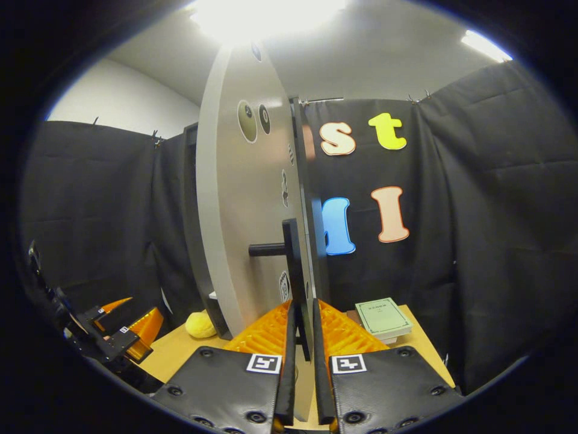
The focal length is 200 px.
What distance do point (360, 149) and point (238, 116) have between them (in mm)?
894

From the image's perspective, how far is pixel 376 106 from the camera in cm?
85.4

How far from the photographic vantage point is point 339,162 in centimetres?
87.9

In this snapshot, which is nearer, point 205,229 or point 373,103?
point 205,229

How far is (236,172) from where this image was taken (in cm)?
12.0

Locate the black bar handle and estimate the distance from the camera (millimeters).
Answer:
(292, 271), 119 millimeters

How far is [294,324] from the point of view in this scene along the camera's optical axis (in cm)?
10.1

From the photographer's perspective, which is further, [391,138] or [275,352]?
[391,138]

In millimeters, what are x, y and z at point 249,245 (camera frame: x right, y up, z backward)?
(-27, -21, -126)

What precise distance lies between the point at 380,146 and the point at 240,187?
0.957 metres

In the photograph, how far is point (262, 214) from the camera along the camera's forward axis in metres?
0.157

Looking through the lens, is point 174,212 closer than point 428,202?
No

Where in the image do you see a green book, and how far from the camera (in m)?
[383, 318], 0.533 m

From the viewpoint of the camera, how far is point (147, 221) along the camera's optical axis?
0.944 metres

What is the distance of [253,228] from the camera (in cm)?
13.6

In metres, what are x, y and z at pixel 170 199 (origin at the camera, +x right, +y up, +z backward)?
(-0.678, 0.114, -0.940)

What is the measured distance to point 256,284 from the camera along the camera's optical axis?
4.92 inches

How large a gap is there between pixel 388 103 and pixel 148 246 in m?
1.736

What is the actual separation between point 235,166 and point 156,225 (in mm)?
1116
